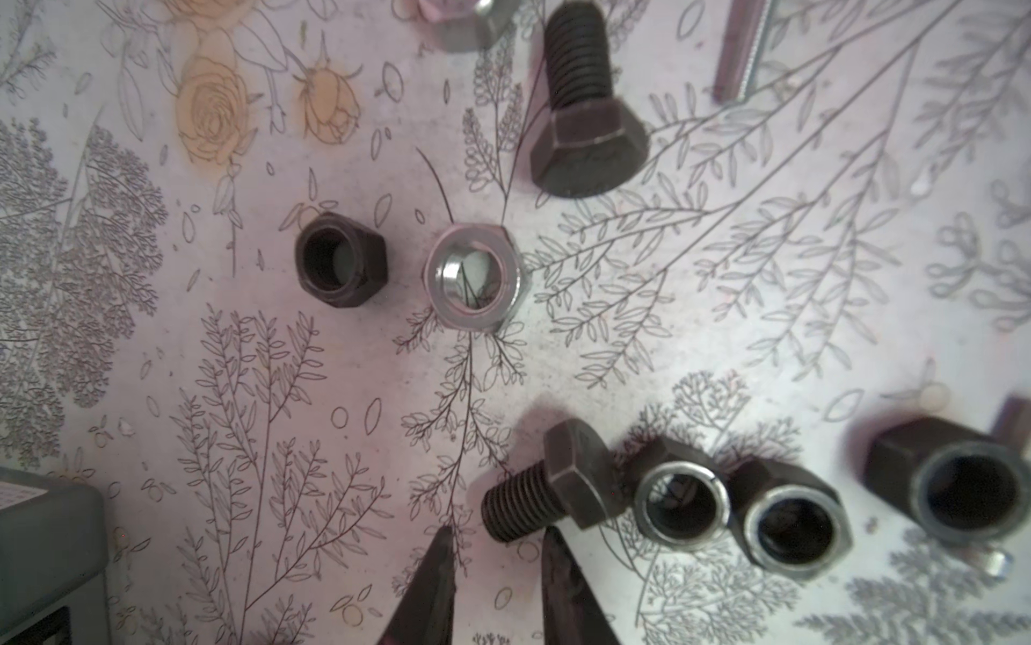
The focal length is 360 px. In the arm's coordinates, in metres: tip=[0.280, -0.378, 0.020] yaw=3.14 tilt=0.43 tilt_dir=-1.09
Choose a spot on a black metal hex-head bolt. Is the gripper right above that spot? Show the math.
Black metal hex-head bolt: at (571, 485)
Spot straight below the gripper: (505, 537)
Error right in the picture: about 0.017 m
Error up in the picture: about 0.021 m
Picture right, in the arm's axes = (cos(yaw), sin(yaw)) = (cos(3.14), sin(3.14)) = (-1.000, 0.002)
Picture up, in the arm's axes = (-sin(yaw), cos(yaw)) = (-0.002, -1.000)
Move = error right * picture right + error up * picture up = 0.017 * (-1.000, 0.002) + 0.021 * (-0.002, -1.000) = (-0.017, -0.021) m
New position = tip + move = (0.280, -0.378) + (-0.017, -0.021) = (0.263, -0.399) m
Distance to move = sqrt((-0.017)^2 + (-0.021)^2) = 0.027 m
Lined up (within 0.02 m)? 0.027 >= 0.02, so no
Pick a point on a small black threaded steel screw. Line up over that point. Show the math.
Small black threaded steel screw: at (574, 32)
Spot straight below the gripper: (505, 537)
Error right in the picture: about 0.017 m
Error up in the picture: about 0.108 m
Picture right, in the arm's axes = (cos(yaw), sin(yaw)) = (cos(3.14), sin(3.14)) = (-1.000, 0.002)
Picture up, in the arm's axes = (-sin(yaw), cos(yaw)) = (-0.002, -1.000)
Move = error right * picture right + error up * picture up = 0.017 * (-1.000, 0.002) + 0.108 * (-0.002, -1.000) = (-0.017, -0.108) m
New position = tip + move = (0.280, -0.378) + (-0.017, -0.108) = (0.263, -0.486) m
Distance to move = sqrt((-0.017)^2 + (-0.108)^2) = 0.109 m
Lined up before the move (within 0.02 m)? 0.109 >= 0.02, so no
